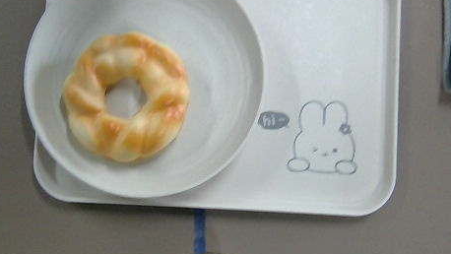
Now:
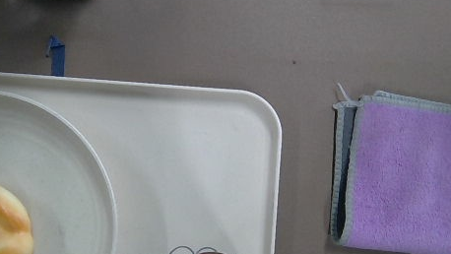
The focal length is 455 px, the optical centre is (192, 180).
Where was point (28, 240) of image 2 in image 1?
[186, 88]
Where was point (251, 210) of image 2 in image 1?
[373, 67]
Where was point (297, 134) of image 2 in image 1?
[410, 2]
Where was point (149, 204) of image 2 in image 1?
[282, 64]
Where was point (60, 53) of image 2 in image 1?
out of view
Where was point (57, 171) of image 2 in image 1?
[203, 35]
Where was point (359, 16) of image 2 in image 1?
out of view
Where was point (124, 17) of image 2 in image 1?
out of view
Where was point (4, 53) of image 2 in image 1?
out of view
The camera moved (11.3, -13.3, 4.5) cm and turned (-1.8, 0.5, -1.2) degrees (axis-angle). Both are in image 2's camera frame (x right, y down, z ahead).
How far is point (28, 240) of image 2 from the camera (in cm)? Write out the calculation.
Same point in image 1: (186, 88)
Lens distortion: small
With the camera's turn undone = (186, 88) rotated by (1.8, -0.5, 1.2) degrees = (184, 73)
Disparity in y = 73 - 240 = -167 px
Pixels from centre = 73 - 180 = -107 px
Depth = (focal length * move down - pixels from centre * move ahead) / disparity = (455 * (-13.3) - (-107) * 4.5) / (-167) = (-6051.5 - (-481.5)) / (-167) = -5570 / (-167) = 33.4 cm
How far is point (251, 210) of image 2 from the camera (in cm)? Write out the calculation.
Same point in image 1: (373, 67)
Lens distortion: small
With the camera's turn undone = (373, 67) rotated by (1.8, -0.5, 1.2) degrees = (372, 56)
Disparity in y = 56 - 210 = -154 px
Pixels from centre = 56 - 180 = -124 px
Depth = (focal length * move down - pixels from centre * move ahead) / disparity = (455 * (-13.3) - (-124) * 4.5) / (-154) = (-6051.5 - (-558)) / (-154) = -5493.5 / (-154) = 35.7 cm
